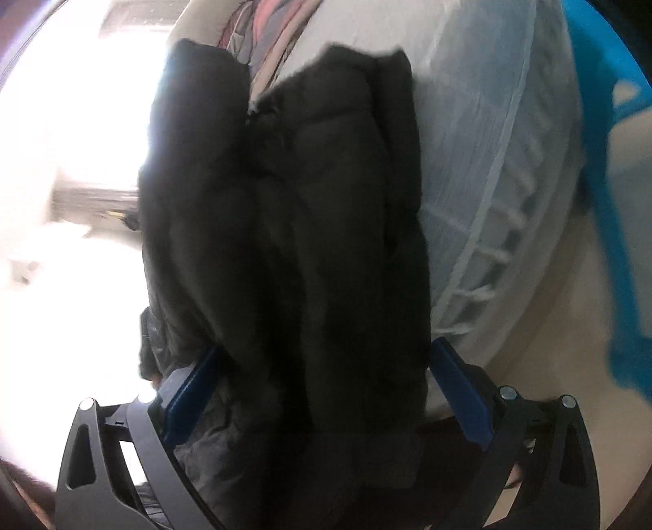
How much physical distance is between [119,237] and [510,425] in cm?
291.1

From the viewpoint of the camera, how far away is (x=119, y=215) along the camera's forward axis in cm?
195.4

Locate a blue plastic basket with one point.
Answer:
(611,203)

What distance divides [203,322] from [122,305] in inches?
76.74

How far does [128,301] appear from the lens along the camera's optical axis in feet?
4.80

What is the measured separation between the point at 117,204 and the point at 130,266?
85.2 cm

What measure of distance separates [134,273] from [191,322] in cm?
224.2

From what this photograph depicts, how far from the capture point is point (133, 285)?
1596 millimetres

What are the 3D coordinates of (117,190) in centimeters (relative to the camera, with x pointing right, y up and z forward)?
(-216.3, 88.4, 182.5)

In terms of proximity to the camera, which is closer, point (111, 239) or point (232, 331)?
point (232, 331)

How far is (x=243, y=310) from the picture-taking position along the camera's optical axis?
0.310 ft

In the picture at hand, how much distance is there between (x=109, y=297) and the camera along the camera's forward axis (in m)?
1.37

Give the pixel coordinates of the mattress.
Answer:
[489, 162]

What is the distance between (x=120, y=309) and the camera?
1.36 meters

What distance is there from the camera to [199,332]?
0.349ft

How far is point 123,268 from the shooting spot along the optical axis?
65.80 inches

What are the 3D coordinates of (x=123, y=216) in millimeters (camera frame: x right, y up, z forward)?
(-2136, 624, 1971)
